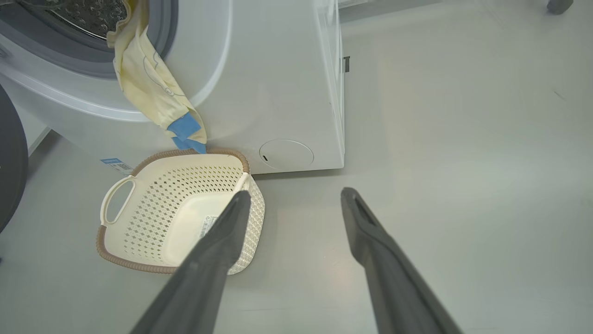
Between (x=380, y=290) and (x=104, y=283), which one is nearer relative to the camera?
(x=380, y=290)

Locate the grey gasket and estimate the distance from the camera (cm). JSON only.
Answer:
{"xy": [171, 28], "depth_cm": 28.3}

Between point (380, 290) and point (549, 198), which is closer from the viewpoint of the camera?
point (380, 290)

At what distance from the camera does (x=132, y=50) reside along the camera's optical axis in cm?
30.5

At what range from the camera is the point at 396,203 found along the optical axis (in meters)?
0.431

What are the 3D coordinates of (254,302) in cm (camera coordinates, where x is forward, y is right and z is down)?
(40.7, -7.5, 24.5)

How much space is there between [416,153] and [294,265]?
33.4cm

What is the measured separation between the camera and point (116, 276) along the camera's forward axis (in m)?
0.515

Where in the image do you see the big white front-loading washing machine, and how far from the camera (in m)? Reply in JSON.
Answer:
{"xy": [278, 69], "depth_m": 0.291}

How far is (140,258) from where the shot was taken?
0.448 meters

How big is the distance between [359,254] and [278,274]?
383 millimetres

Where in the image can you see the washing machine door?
(11,157)

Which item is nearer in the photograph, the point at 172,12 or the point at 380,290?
the point at 380,290

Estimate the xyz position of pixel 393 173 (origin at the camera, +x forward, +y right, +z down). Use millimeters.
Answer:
(468, 199, 16)

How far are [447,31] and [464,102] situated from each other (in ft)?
0.985

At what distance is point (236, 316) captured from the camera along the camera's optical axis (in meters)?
0.402

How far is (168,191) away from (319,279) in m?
0.393

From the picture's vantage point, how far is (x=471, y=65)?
56.7cm

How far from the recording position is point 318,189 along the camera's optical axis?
49.3cm

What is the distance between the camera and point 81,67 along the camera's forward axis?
342mm
